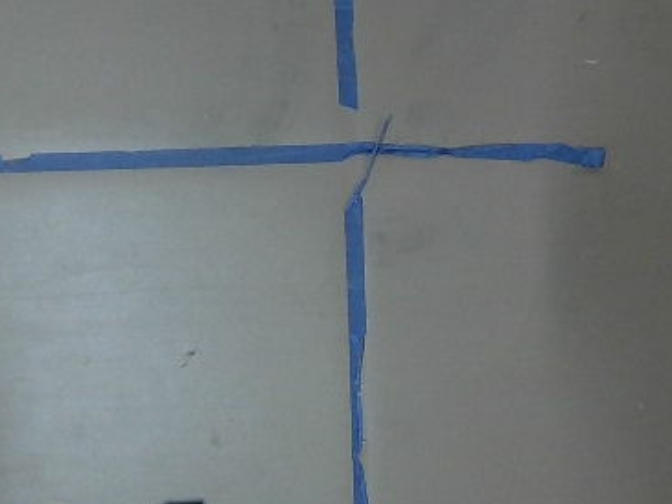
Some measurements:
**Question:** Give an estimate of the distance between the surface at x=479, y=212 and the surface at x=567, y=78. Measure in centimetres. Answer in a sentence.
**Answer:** That's roughly 8.6 cm.

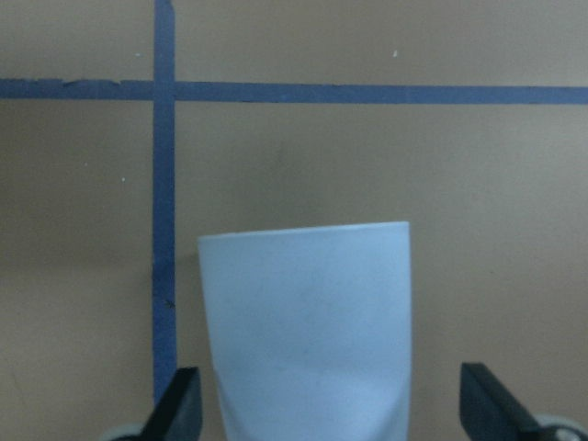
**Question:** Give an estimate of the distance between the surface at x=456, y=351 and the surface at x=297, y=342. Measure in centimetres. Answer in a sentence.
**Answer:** That's roughly 7.6 cm.

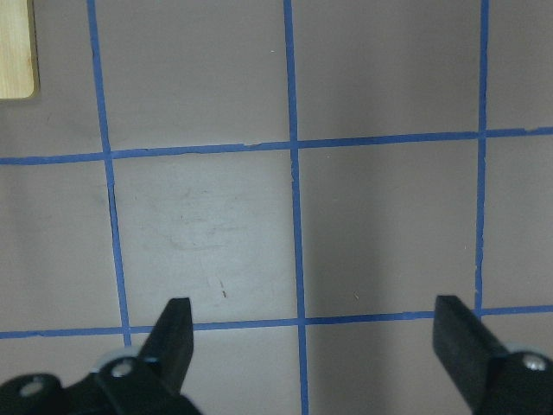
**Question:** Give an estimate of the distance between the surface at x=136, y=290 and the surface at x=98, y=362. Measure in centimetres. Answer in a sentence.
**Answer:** That's roughly 11.4 cm.

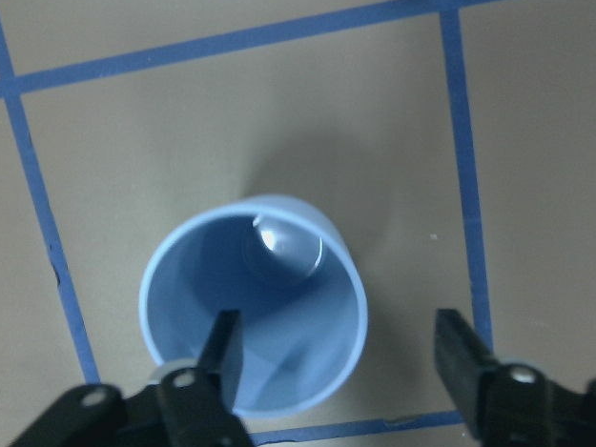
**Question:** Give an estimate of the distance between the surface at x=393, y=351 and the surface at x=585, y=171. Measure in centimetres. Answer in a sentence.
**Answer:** That's roughly 15.7 cm.

